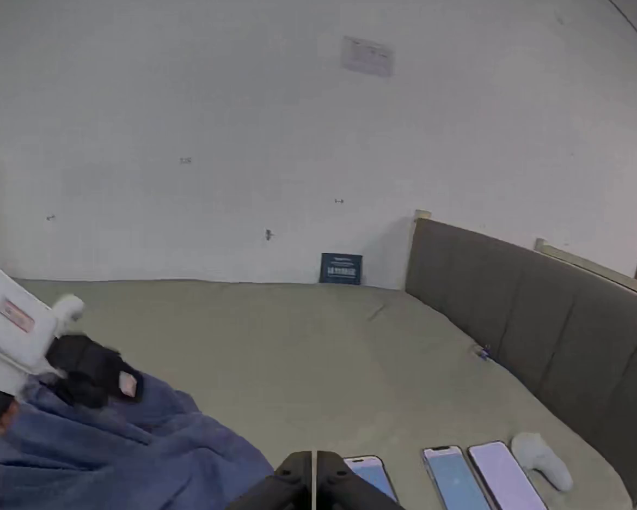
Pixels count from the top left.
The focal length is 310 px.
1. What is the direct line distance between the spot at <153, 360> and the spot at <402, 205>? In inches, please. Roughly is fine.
43
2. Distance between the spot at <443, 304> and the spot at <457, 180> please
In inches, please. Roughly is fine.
26
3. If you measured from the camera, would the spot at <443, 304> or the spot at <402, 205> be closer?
spot at <443, 304>
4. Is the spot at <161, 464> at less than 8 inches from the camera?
no
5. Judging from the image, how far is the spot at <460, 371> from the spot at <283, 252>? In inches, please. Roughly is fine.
32
